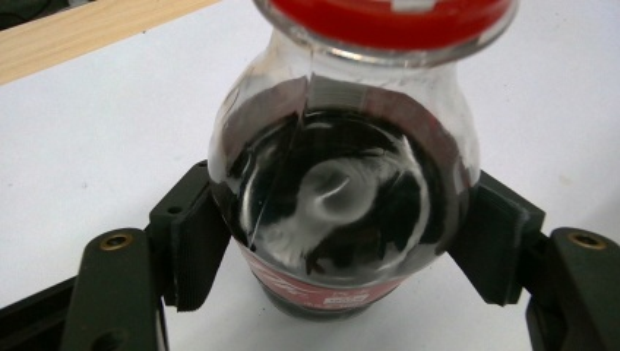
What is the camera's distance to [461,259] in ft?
0.314

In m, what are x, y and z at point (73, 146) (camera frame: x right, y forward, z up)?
(-0.145, 0.193, 0.018)

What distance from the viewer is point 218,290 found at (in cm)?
15.5

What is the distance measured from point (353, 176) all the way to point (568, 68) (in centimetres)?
26.5

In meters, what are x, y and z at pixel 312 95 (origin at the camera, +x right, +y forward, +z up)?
(0.000, 0.064, 0.016)

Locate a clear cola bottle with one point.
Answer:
[344,168]

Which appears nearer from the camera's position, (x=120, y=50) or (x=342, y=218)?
(x=342, y=218)

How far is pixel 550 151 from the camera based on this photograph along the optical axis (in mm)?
200

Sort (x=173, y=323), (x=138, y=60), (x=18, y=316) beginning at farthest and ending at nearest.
(x=138, y=60) → (x=173, y=323) → (x=18, y=316)

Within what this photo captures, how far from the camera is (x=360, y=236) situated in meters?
0.069

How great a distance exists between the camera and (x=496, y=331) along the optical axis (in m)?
0.149

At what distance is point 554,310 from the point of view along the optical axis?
0.217 ft

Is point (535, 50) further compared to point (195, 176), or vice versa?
point (535, 50)

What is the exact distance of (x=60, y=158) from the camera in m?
0.189

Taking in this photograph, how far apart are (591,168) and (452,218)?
18.4 cm

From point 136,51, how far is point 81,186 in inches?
4.42

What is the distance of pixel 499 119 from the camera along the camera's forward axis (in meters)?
0.212
